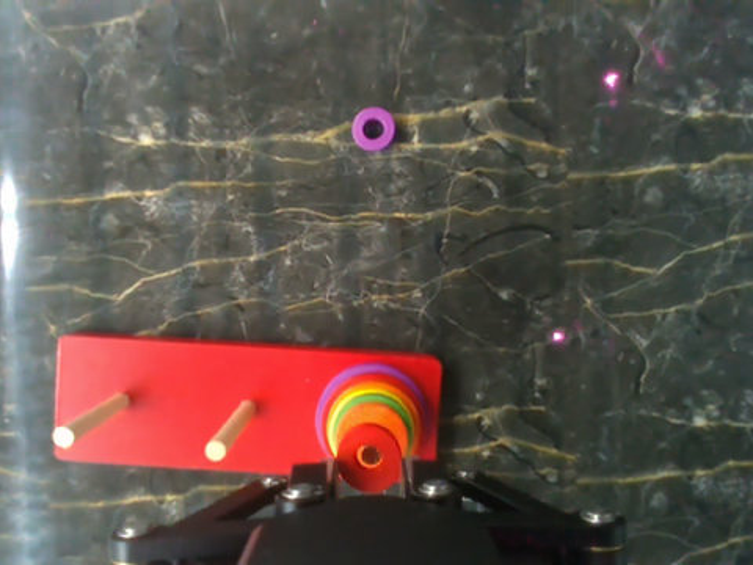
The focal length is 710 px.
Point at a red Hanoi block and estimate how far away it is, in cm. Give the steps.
Pixel: (185, 379)
Opposite edges: (243, 472), (251, 343)
Apparent span = √((251 - 243)² + (472 - 343)²) = 129 px
True span ≈ 6.1 cm
Distance = focal length · true span / apparent span = 710 · 6.1 / 129 = 33.6 cm
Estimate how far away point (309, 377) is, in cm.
33.0
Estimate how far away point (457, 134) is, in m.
0.332
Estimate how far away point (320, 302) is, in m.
0.338
